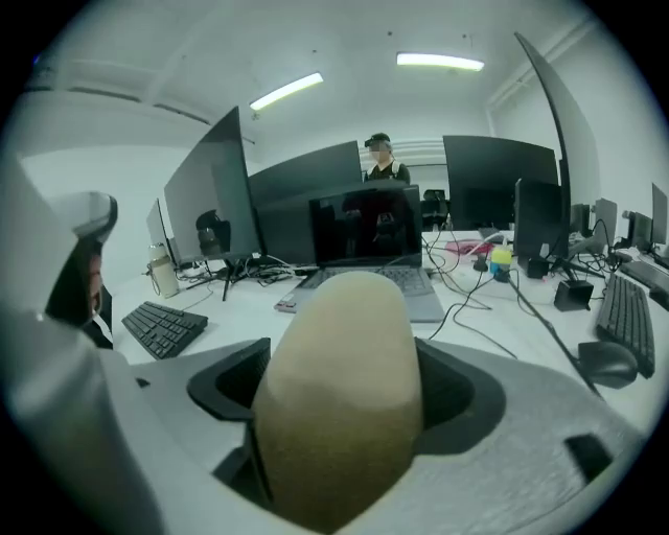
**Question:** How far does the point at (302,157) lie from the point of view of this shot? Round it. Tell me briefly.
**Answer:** The point at (302,157) appears at a camera distance of 0.63 metres.

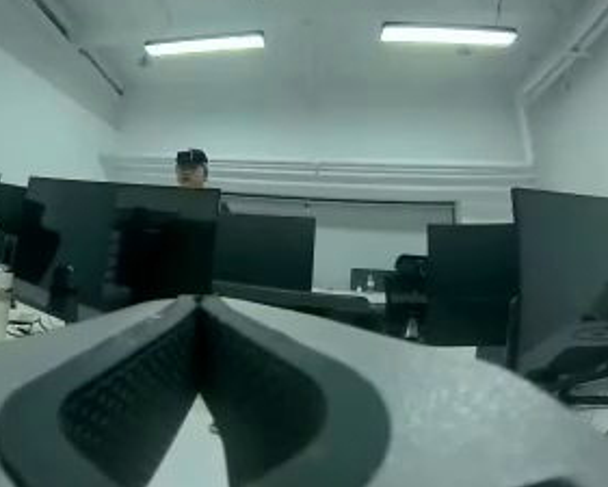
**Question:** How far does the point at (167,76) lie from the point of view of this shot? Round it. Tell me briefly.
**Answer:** The point at (167,76) appears at a camera distance of 3.81 metres.

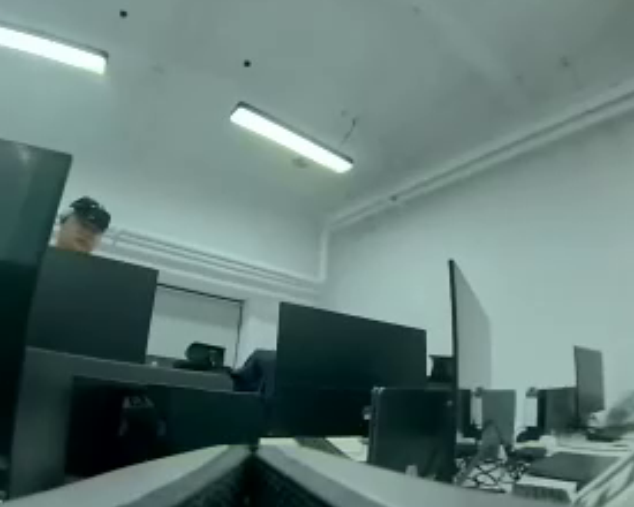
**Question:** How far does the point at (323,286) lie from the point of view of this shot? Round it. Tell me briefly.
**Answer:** The point at (323,286) appears at a camera distance of 4.09 metres.

